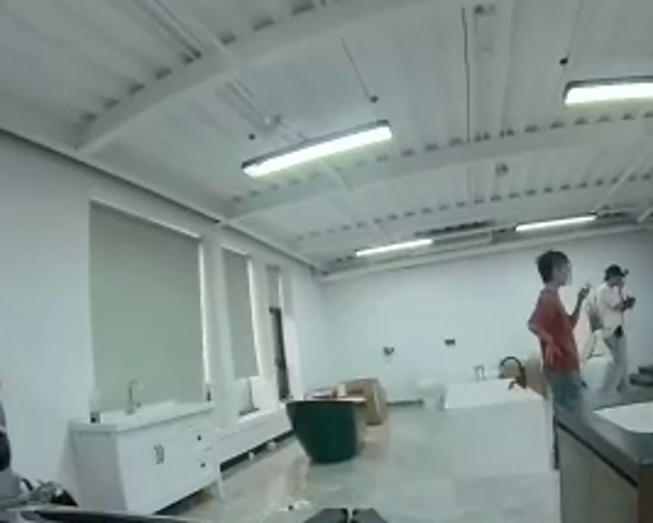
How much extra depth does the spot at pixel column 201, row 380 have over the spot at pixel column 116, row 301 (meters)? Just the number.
0.78
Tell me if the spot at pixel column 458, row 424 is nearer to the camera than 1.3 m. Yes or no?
no
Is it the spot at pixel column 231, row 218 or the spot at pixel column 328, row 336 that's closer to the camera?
spot at pixel column 231, row 218
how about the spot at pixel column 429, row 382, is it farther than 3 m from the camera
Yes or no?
yes
